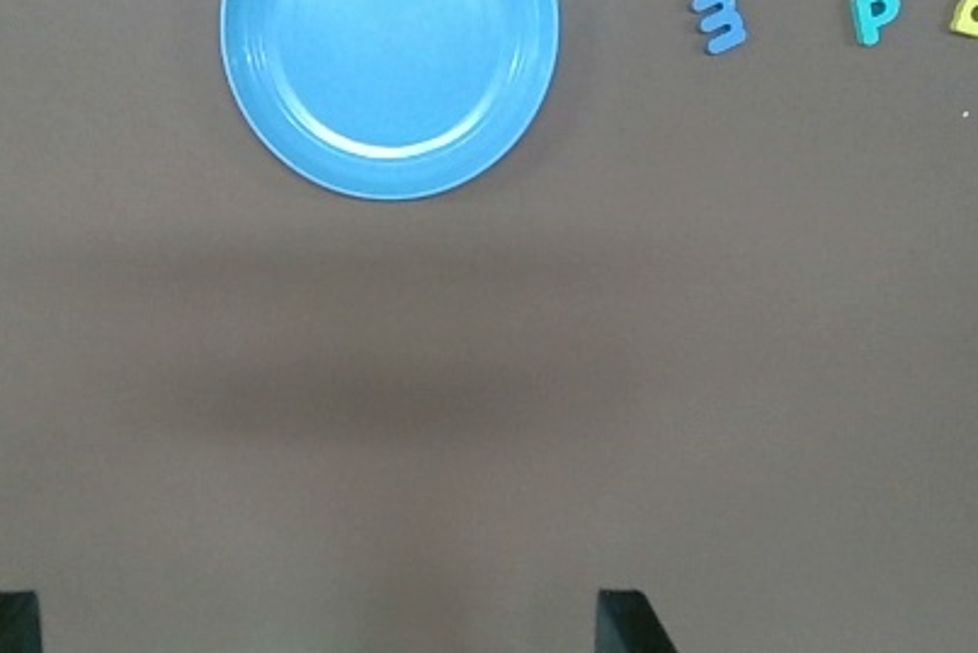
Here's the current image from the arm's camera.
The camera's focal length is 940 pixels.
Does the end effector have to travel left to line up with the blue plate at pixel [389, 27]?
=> nope
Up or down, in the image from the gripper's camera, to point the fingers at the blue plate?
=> up
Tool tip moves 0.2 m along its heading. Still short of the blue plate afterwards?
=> yep
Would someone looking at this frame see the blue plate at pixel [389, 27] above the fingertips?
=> yep
